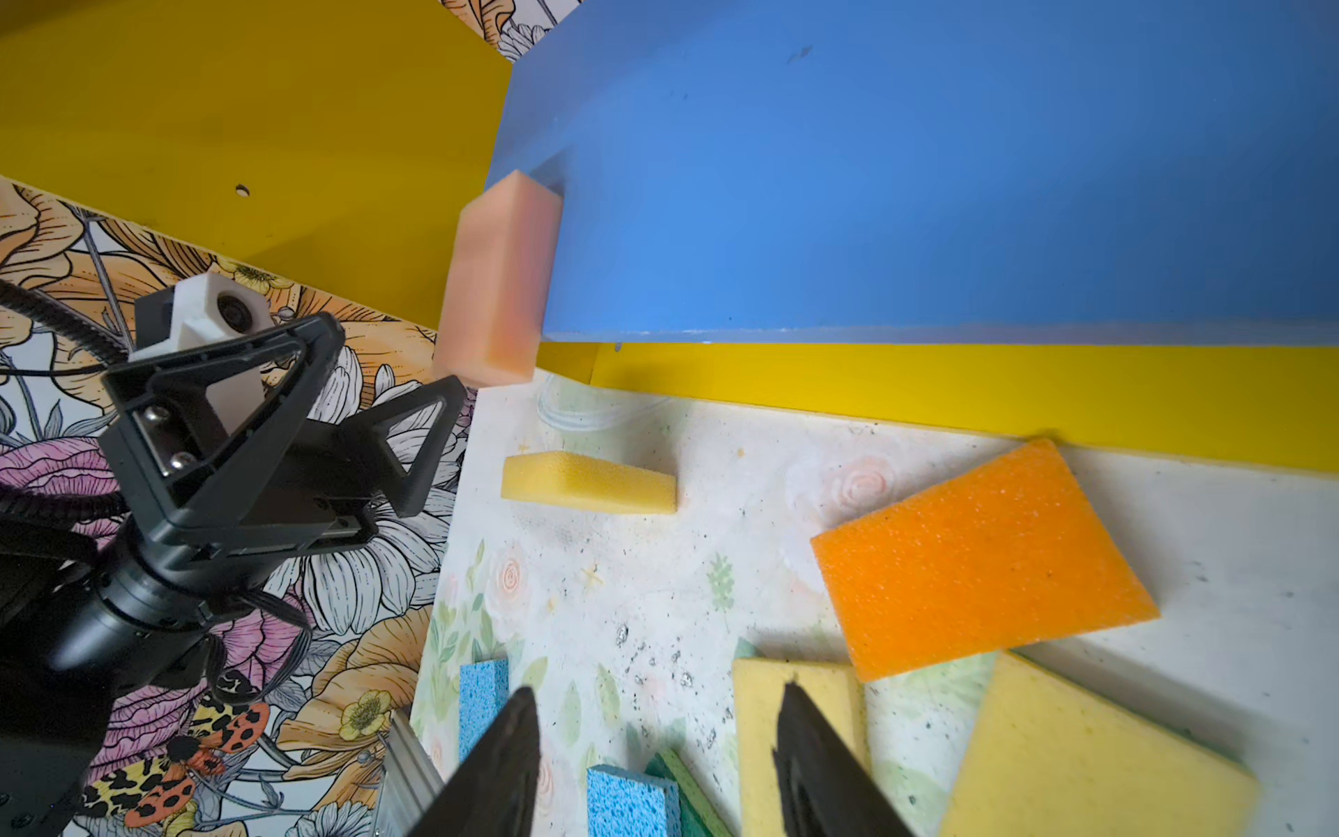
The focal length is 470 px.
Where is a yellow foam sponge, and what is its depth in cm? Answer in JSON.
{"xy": [555, 478], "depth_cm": 28.3}
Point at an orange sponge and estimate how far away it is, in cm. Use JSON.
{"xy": [987, 565], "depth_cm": 20.2}
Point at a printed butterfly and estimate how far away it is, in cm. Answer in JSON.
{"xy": [150, 789], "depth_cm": 49.5}
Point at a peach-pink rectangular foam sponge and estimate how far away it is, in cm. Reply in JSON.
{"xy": [495, 300], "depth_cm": 24.4}
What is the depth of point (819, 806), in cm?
6.6
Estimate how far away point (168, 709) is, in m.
0.498
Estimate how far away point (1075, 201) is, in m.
0.102
